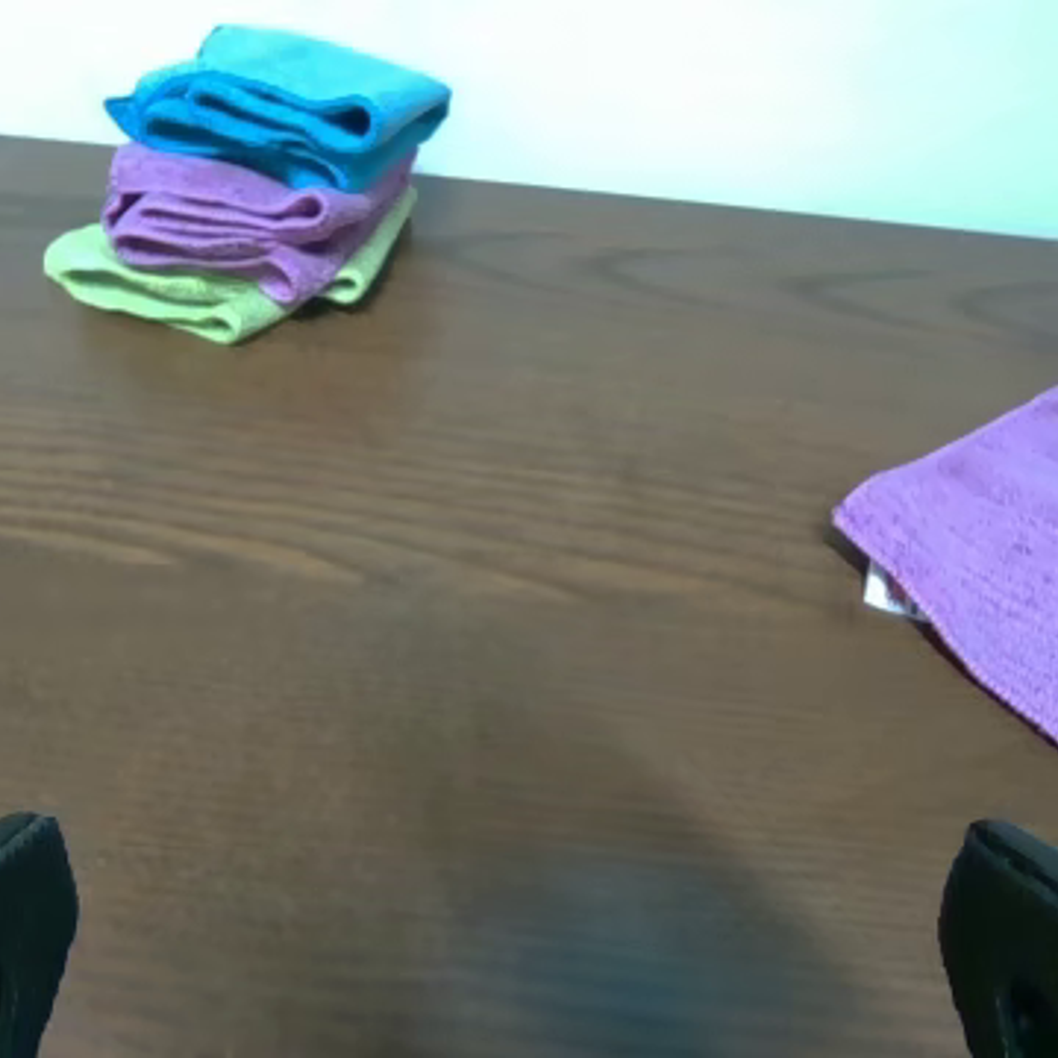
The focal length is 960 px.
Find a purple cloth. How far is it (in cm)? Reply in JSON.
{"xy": [195, 216], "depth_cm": 40.9}
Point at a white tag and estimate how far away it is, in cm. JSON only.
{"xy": [883, 598], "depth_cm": 34.3}
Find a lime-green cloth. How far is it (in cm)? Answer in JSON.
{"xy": [204, 304], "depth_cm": 42.3}
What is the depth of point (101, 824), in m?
0.249
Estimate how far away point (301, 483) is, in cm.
35.8
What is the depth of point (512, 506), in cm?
36.1
